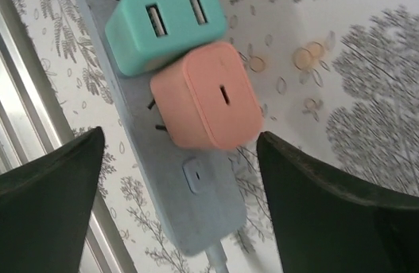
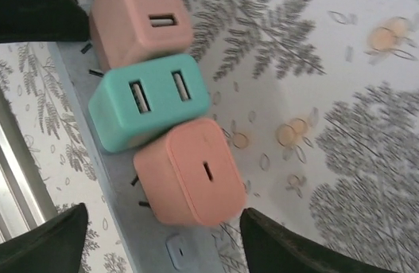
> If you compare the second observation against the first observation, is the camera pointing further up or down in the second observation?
Up.
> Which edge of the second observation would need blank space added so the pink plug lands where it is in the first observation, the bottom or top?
Bottom.
